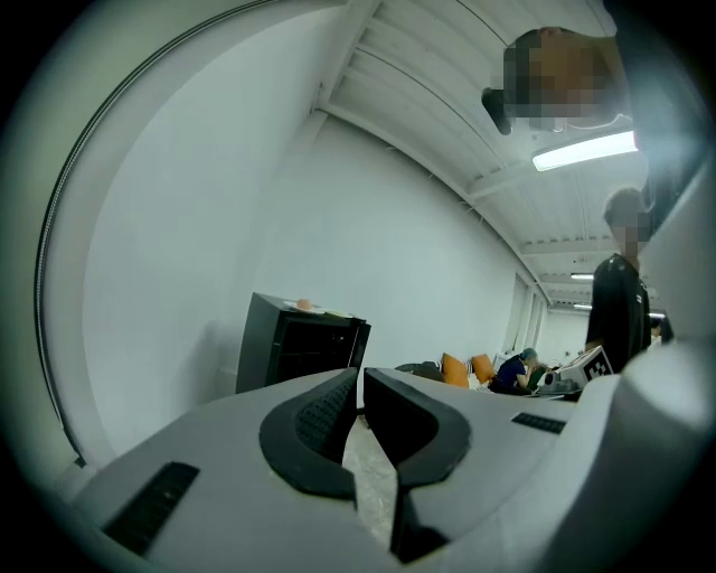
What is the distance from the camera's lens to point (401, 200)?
1.55m

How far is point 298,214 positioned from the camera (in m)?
1.19

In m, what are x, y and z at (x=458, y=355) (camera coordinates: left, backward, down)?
(-1.299, -1.926, 0.908)

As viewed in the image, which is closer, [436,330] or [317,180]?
[317,180]

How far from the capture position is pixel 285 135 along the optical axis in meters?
0.93

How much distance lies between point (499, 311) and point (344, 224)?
9.371 ft

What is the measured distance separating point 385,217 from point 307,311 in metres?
1.24

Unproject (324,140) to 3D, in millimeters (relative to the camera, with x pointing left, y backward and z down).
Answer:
(306, -1247, -1331)

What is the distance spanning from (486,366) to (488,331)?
0.56 metres

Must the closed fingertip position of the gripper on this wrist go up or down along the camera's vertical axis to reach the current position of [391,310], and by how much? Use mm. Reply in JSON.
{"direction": "down", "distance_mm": 172}

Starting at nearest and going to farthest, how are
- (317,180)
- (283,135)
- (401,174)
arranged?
1. (283,135)
2. (317,180)
3. (401,174)

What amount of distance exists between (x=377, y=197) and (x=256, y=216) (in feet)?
3.40

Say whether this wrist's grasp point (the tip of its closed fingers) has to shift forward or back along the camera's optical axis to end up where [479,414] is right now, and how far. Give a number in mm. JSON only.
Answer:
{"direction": "back", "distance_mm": 63}

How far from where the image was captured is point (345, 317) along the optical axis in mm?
698

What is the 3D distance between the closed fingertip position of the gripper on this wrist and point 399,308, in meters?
1.49

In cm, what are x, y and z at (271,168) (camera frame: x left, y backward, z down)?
(62.6, -99.1, -84.5)

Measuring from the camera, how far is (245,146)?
1.760 feet

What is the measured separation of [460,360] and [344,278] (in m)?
1.72

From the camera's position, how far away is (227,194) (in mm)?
596

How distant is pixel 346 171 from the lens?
52.37 inches

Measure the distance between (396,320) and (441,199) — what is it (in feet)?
4.99

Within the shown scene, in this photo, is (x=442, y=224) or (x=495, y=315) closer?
(x=442, y=224)

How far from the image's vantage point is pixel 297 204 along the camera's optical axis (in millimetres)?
1184

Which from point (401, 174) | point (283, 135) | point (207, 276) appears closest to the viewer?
point (207, 276)

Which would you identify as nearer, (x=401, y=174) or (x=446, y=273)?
(x=401, y=174)

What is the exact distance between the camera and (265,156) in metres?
0.80

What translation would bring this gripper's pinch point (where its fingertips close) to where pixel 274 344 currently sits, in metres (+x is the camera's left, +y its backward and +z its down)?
(0.264, -0.360, 0.125)
